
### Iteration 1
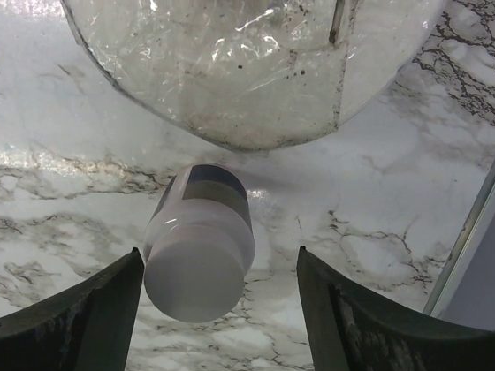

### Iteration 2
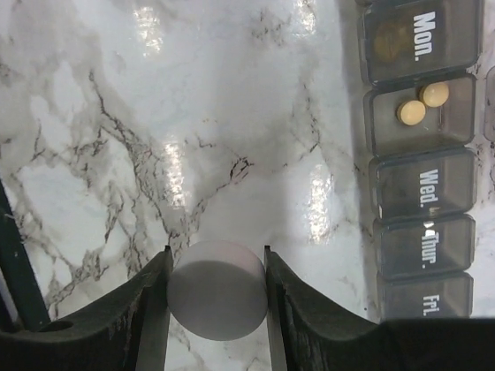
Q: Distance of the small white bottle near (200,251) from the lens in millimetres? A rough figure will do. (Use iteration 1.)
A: 129 mm or so.

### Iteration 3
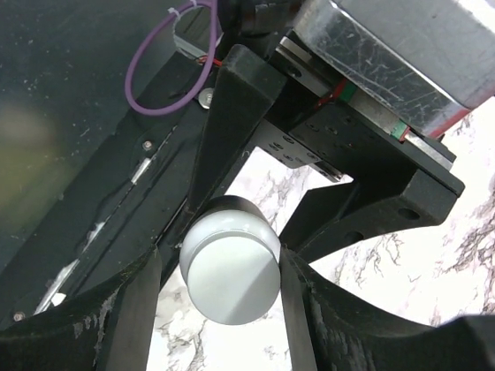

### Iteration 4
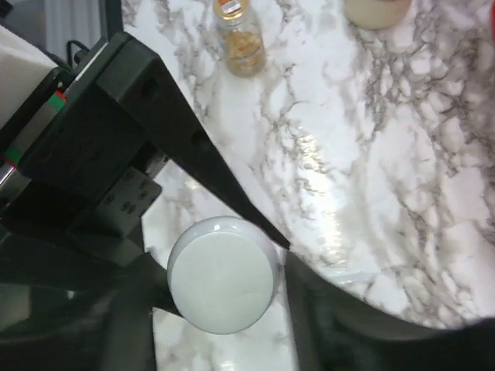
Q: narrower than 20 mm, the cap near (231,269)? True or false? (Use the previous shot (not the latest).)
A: false
